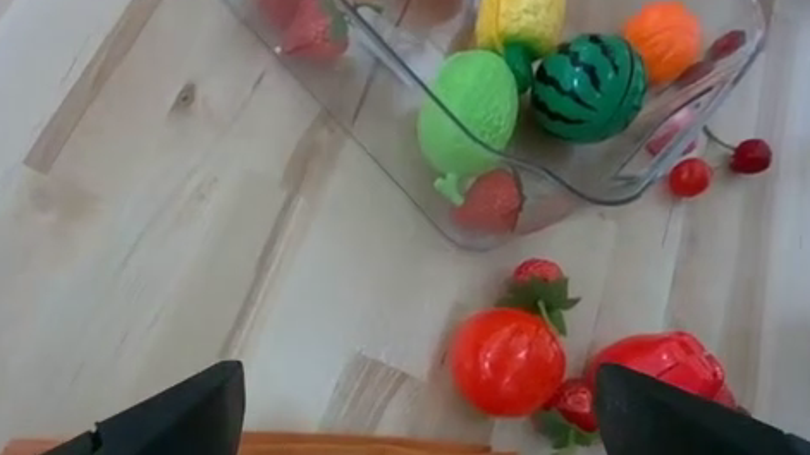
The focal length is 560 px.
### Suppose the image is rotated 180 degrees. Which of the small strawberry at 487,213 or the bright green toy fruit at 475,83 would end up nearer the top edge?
The small strawberry.

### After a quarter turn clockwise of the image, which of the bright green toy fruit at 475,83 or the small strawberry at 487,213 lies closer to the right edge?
The bright green toy fruit.

